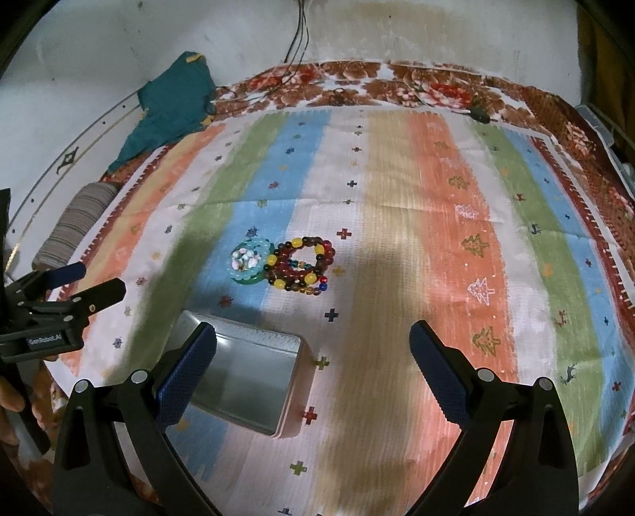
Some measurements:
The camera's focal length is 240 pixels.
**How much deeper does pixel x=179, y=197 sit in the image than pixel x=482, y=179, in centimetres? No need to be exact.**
Approx. 10 cm

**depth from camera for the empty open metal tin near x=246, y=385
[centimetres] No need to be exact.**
Approx. 23 cm

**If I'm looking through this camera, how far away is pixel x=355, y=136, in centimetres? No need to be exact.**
Approx. 48 cm

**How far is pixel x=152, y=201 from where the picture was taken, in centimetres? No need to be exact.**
Approx. 48 cm

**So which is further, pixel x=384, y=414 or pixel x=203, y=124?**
Pixel x=203, y=124

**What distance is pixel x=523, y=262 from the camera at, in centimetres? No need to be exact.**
Approx. 26 cm

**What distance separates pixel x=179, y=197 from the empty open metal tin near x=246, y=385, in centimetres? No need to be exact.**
Approx. 42 cm

